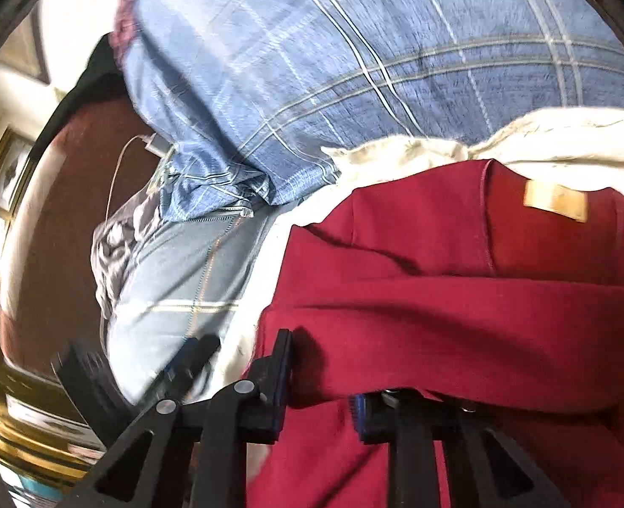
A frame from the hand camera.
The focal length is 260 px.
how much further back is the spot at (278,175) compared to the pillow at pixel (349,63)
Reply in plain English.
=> Around 20.0 cm, I think.
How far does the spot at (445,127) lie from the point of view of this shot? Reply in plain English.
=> Looks like 17.5 cm.
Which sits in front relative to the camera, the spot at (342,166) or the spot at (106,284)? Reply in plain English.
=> The spot at (342,166) is in front.
